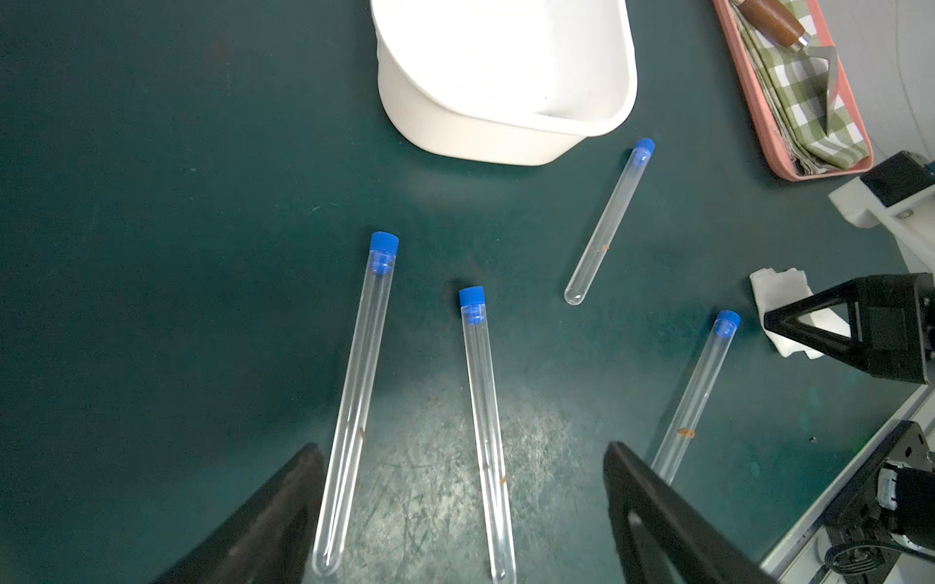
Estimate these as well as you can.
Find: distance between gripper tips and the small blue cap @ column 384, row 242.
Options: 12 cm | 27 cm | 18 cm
12 cm
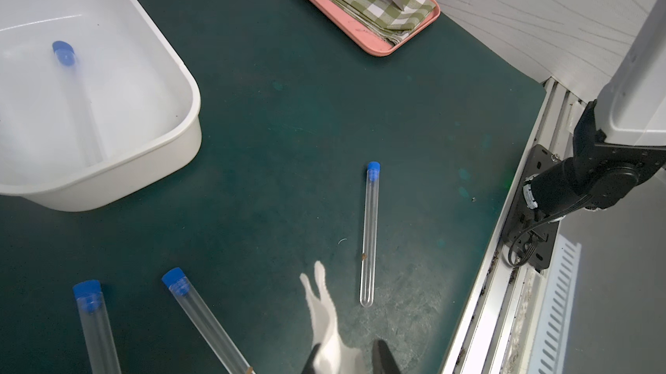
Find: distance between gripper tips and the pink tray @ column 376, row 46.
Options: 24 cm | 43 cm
43 cm
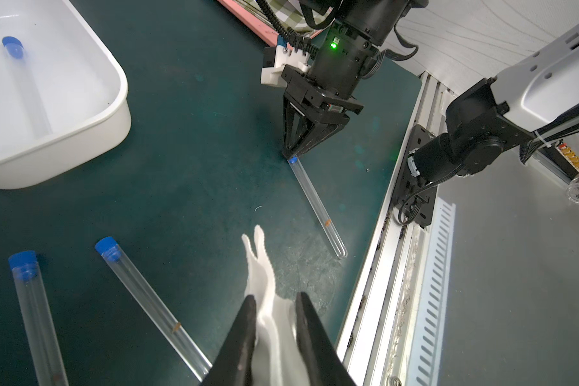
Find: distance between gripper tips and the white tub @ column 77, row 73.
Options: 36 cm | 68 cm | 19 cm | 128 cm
36 cm
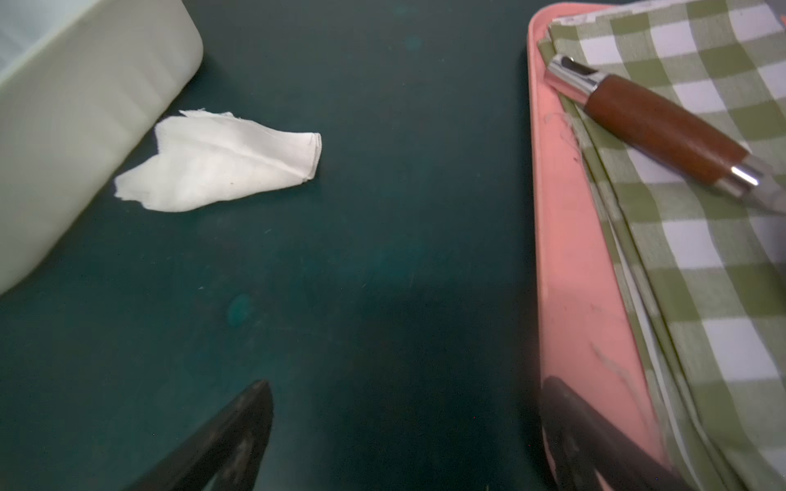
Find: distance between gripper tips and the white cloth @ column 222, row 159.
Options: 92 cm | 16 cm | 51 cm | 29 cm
16 cm
